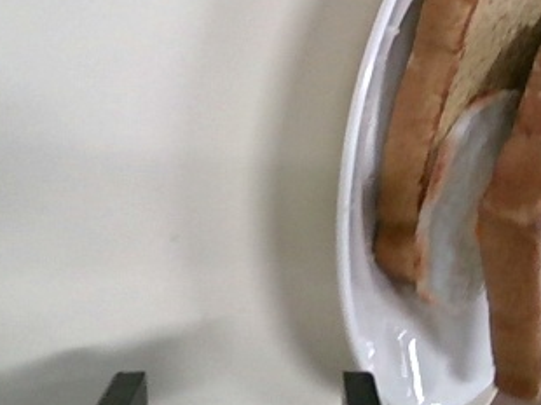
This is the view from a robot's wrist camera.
Q: Which one is less deep in the scene, point (276, 49) or point (72, 182)? Reply in plain English.
A: Closer: point (72, 182)
Q: What's the distance to the plate at (397, 362) from the camera position? Reply in plain English.
A: I'd estimate 26.5 centimeters.
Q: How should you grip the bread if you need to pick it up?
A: Gently, without squashing it
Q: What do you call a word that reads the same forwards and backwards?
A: It is called a palindrome.
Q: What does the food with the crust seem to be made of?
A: Baked bread
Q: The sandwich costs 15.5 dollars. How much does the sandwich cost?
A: The sandwich costs 15.5 dollars.
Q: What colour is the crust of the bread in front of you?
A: The crust is brown.
Q: Give me the range from the camera to point (16, 287). Reply in plain English.
A: It's roughly 16.0 centimeters from the lens.
